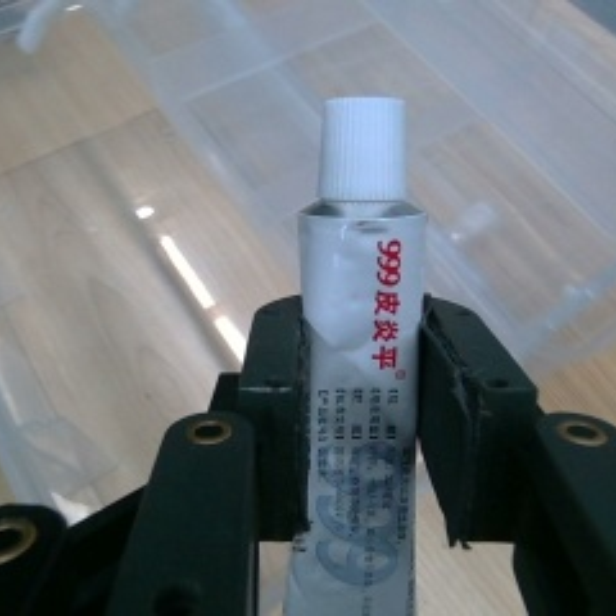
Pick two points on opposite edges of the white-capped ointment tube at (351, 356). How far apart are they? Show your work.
Real size ≈ 1.7 cm
Opposite edges: (311, 355), (416, 359)
Apparent size = √((416 − 311)² + (359 − 355)²) = 105 px
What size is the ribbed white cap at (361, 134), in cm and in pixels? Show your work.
Real size ≈ 1.6 cm
Opposite edges: (361, 98), (361, 198)
Apparent size = 198 − 98 = 100 px
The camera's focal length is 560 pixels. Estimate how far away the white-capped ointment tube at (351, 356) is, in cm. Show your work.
Distance from the camera = focal length × real size / apparent size = 560 × 1.7 / 105 = 9.1 cm
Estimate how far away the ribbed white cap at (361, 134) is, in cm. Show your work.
Distance from the camera = focal length × real size / apparent size = 560 × 1.6 / 100 = 9.0 cm
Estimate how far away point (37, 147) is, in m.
0.380
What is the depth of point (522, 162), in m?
0.405
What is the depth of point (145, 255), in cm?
34.8
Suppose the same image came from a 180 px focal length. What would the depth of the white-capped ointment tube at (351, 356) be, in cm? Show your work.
Distance from the camera = focal length × real size / apparent size = 180 × 1.7 / 105 = 2.9 cm
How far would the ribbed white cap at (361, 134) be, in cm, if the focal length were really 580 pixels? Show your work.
Distance from the camera = focal length × real size / apparent size = 580 × 1.6 / 100 = 9.3 cm
